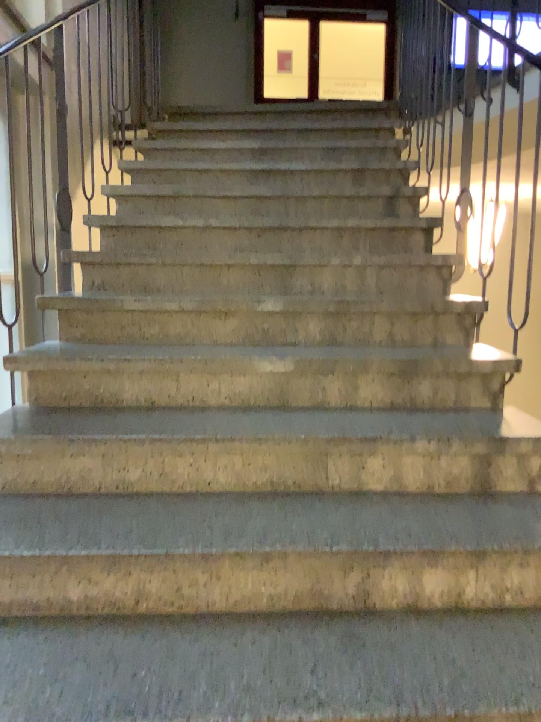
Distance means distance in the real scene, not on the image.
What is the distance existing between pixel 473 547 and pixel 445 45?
2.37 m

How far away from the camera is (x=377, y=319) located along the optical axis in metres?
2.17

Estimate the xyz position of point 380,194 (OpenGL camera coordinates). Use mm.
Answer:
(554, 790, -2971)

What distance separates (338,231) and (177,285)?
0.75 metres

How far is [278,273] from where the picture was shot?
2.41 metres

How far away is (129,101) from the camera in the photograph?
11.4ft

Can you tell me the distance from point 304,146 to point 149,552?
2.82 m

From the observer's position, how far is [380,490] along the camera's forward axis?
5.36 feet

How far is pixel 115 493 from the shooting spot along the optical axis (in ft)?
5.33

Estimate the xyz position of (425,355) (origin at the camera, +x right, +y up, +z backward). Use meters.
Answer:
(0.51, -0.01, -1.94)

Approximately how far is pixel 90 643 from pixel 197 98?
4249 millimetres

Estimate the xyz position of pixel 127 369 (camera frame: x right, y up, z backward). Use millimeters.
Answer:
(-448, -52, -1872)

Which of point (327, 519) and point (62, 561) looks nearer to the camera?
point (62, 561)

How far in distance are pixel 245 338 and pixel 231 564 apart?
3.03 ft

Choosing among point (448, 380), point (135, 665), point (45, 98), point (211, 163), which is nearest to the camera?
point (135, 665)

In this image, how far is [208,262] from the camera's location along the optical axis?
2426 millimetres

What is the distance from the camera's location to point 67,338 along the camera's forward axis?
86.0 inches

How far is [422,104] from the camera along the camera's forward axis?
3.18 m

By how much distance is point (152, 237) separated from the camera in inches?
99.7

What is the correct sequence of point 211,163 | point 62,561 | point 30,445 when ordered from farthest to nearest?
point 211,163 > point 30,445 > point 62,561

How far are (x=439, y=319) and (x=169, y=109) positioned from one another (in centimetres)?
284

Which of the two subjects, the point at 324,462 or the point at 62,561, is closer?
the point at 62,561

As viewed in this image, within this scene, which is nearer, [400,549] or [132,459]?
[400,549]
